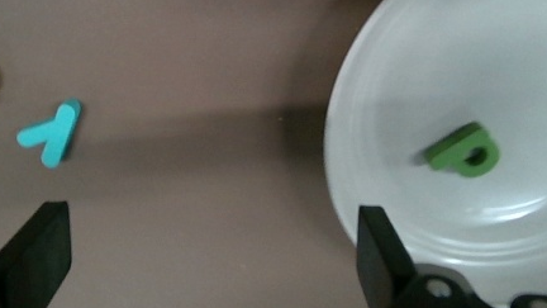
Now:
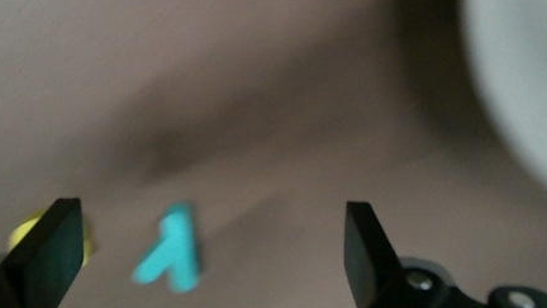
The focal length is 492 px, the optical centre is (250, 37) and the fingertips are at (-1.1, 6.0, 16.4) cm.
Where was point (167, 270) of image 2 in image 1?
[42, 144]
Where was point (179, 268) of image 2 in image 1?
[51, 147]
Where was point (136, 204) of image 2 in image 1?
[45, 84]
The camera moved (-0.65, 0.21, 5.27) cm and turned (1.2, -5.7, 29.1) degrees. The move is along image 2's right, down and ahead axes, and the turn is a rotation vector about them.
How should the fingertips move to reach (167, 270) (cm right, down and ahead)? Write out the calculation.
Match in image 1: (42, 144)
Lens distortion: small
With the camera's turn undone = (42, 144) rotated by (-1.2, 5.7, -29.1) degrees = (172, 225)
Disparity in y = 225 − 270 = -45 px
Pixels from centre = 225 − 37 = 188 px
Depth = (focal length × move down − pixels from centre × move ahead) ÷ disparity = (492 × 0.21 − 188 × 5.27) ÷ (-45) = (103.32 − 990.76) ÷ (-45) = -887.44 ÷ (-45) = 19.7 cm
Right of the camera = (x − centre x) × depth ÷ focal length = (167 − 250) × 19.7 ÷ 492 = -3.3 cm
Down from the camera = (y − centre y) × depth ÷ focal length = (270 − 37) × 19.7 ÷ 492 = 9.3 cm
Offset = (right, down, depth) − fingertips = (-3.3, 9.3, 19.7) − (-1.1, 6.0, 16.4) = (-2.2, 3.3, 3.3) cm
Would the fingertips close on that exact spot? no
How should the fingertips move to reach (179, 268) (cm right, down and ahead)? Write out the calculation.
Match in image 1: (51, 147)
Lens distortion: small
With the camera's turn undone = (51, 147) rotated by (-1.2, 5.7, -29.1) degrees = (181, 224)
Disparity in y = 224 − 268 = -44 px
Pixels from centre = 224 − 37 = 187 px
Depth = (focal length × move down − pixels from centre × move ahead) ÷ disparity = (492 × 0.21 − 187 × 5.27) ÷ (-44) = (103.32 − 985.49) ÷ (-44) = -882.17 ÷ (-44) = 20.0 cm
Right of the camera = (x − centre x) × depth ÷ focal length = (179 − 250) × 20.0 ÷ 492 = -2.9 cm
Down from the camera = (y − centre y) × depth ÷ focal length = (268 − 37) × 20.0 ÷ 492 = 9.4 cm
Offset = (right, down, depth) − fingertips = (-2.9, 9.4, 20.0) − (-1.1, 6.0, 16.4) = (-1.8, 3.4, 3.6) cm
Would the fingertips close on that exact spot? no
